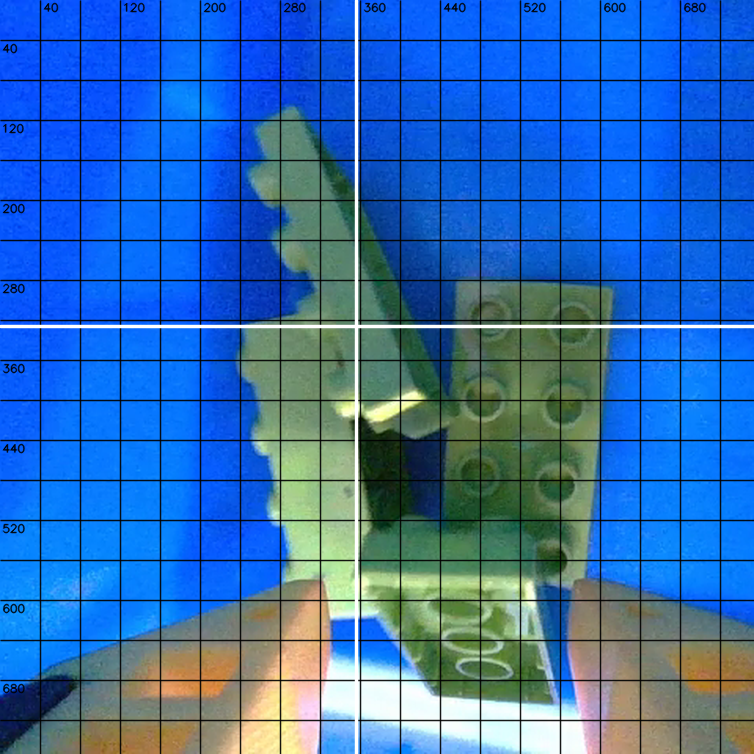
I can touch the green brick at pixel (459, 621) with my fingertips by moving 2 mm to the right, 18 mm down and 15 mm forward.
